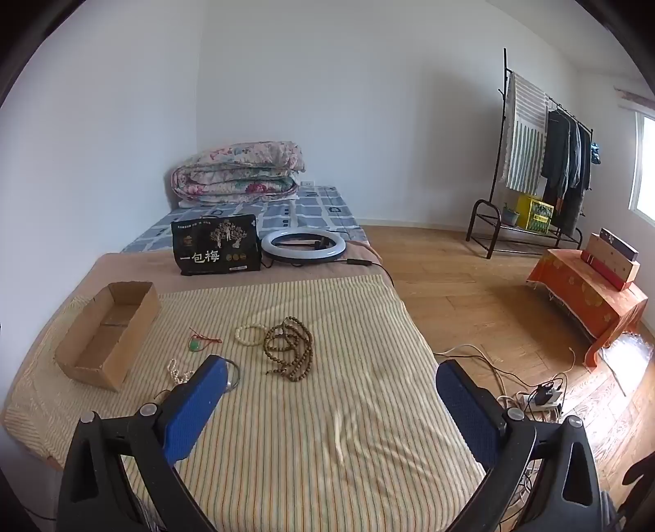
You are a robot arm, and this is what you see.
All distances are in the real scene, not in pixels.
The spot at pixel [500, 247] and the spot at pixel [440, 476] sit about 81.7 inches from each other.
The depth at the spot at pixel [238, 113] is 53.6 inches.
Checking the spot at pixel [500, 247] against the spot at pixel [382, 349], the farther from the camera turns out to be the spot at pixel [500, 247].
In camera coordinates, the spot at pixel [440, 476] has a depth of 9.0 inches.
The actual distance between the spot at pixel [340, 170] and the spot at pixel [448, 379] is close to 71.6 inches.
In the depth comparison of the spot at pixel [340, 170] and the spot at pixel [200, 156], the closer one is the spot at pixel [200, 156].
